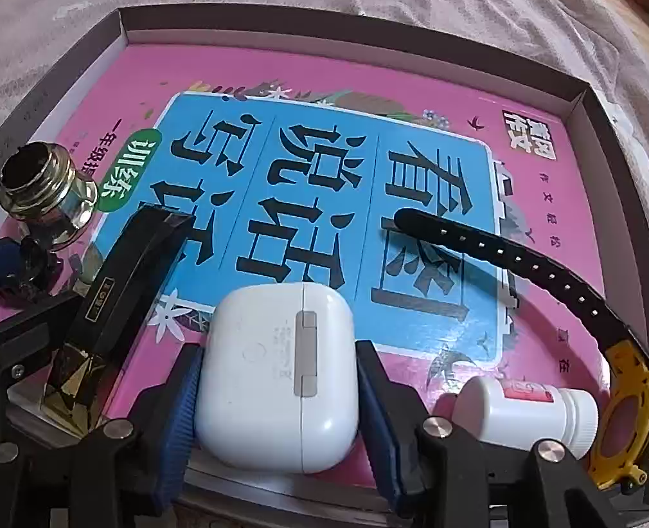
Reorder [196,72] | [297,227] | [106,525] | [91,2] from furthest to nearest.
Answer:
[91,2]
[196,72]
[297,227]
[106,525]

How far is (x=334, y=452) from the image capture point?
0.093 meters

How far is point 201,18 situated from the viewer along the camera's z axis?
197mm

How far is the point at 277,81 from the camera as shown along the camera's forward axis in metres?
0.196

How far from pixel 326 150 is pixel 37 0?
0.358 metres

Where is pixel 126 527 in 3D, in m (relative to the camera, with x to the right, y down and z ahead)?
(-0.034, 0.048, 0.053)

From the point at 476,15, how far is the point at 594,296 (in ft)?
0.915

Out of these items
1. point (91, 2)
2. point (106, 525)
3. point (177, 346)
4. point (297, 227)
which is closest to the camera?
point (106, 525)

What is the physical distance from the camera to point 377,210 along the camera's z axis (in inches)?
6.28

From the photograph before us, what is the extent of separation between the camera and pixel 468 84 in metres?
0.206

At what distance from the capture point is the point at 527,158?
185 millimetres

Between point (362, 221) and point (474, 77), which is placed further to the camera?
point (474, 77)

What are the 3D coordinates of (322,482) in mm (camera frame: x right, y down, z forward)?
(1, 68, 111)

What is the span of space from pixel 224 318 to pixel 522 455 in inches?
3.51

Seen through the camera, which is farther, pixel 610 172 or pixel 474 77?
pixel 474 77

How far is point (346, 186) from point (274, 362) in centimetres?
8.7

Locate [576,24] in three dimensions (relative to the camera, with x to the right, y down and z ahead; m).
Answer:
(0.288, -0.254, 0.308)

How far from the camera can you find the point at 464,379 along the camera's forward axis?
0.426 ft

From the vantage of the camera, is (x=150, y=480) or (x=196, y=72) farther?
(x=196, y=72)

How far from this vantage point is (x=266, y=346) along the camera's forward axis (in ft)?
0.348

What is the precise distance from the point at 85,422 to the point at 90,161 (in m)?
0.126

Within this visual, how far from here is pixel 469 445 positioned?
2.89 inches

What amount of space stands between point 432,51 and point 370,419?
0.644 feet
